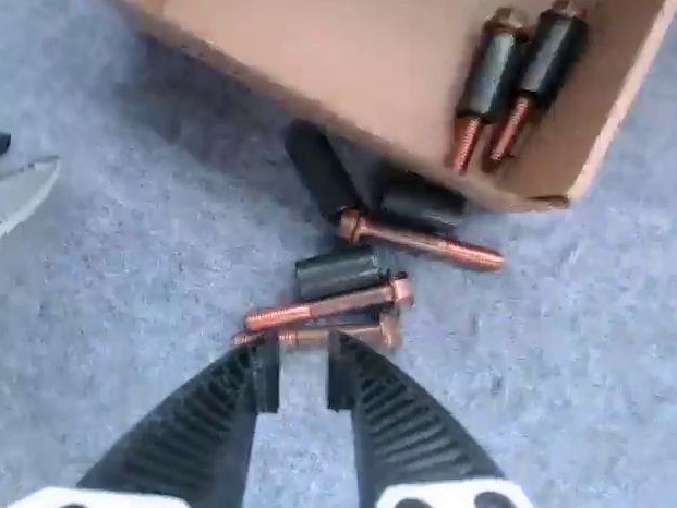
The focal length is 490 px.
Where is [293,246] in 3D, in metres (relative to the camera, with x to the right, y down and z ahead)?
(-0.021, -0.003, 0.233)

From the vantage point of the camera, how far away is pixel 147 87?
232mm

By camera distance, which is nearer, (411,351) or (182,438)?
(182,438)

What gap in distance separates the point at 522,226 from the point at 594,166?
7.8cm

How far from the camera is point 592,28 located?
21.2cm

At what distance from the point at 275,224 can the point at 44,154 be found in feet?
0.373

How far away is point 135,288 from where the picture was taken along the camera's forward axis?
23.3 cm

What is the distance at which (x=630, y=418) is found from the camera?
237 millimetres

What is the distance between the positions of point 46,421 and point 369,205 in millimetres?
184

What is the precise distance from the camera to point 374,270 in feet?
0.724

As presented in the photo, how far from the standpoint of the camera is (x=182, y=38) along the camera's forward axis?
0.619ft

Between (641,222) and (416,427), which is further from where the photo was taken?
(641,222)

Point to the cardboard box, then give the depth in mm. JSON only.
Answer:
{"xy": [349, 61], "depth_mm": 228}

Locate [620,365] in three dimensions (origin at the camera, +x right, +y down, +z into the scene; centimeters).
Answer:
(13.2, 5.2, 23.6)

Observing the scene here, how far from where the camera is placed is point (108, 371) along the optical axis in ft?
0.768

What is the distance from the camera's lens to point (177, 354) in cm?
23.4

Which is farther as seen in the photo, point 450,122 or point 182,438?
point 450,122

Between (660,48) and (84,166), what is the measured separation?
274mm
